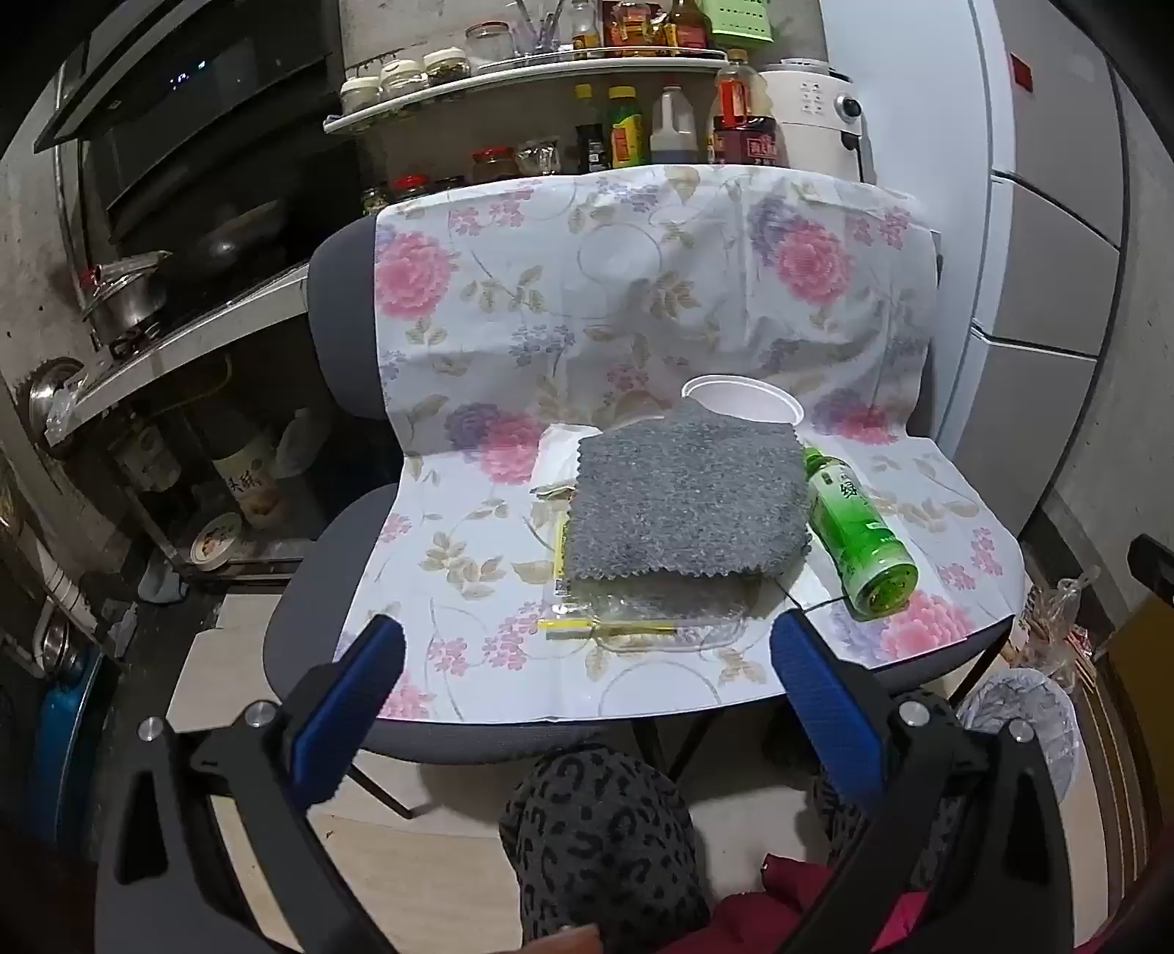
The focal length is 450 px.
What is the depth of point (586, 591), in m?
0.366
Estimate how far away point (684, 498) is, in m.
0.362
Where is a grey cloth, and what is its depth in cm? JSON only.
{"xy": [695, 492], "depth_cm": 36.9}
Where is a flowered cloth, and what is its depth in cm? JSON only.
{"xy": [572, 299], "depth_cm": 47.7}
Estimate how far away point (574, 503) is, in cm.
41.5
